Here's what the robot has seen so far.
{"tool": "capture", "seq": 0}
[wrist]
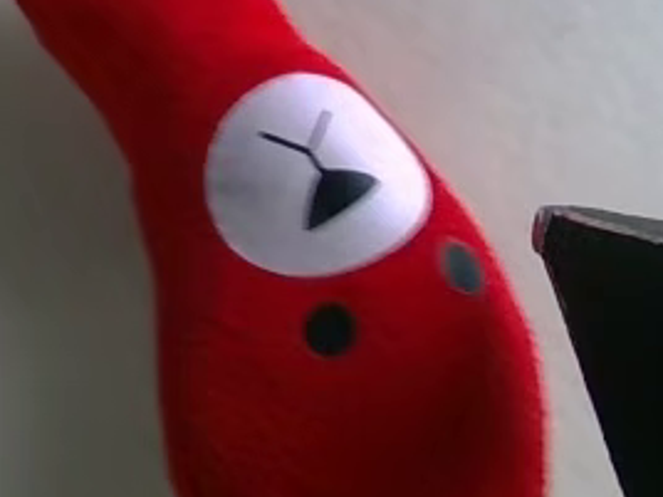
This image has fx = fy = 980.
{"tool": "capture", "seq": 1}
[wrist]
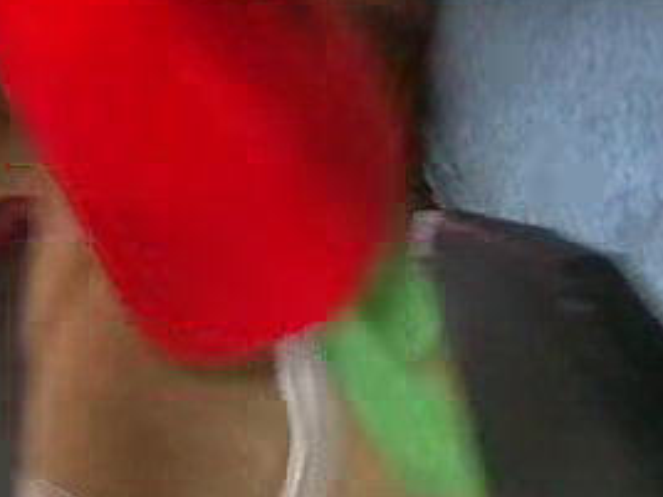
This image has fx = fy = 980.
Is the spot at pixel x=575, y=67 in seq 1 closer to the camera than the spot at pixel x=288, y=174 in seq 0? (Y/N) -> N
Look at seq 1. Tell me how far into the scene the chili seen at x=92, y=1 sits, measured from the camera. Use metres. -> 0.105
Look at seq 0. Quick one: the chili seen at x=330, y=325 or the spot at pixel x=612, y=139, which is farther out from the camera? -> spot at pixel x=612, y=139
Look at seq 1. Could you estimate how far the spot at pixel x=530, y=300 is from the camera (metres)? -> 0.086
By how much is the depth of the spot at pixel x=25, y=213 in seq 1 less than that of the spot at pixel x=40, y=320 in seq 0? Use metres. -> 0.024
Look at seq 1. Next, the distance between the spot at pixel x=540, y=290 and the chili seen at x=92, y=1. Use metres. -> 0.056
